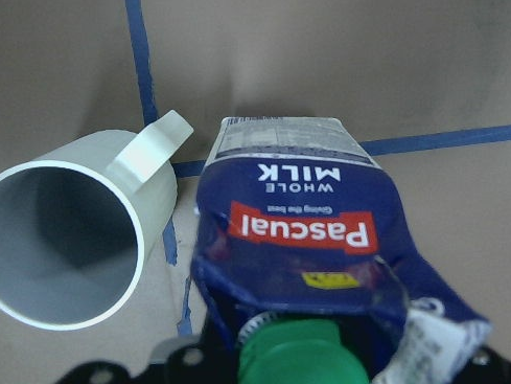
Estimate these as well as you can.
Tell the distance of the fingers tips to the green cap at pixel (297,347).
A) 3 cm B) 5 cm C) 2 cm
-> B)
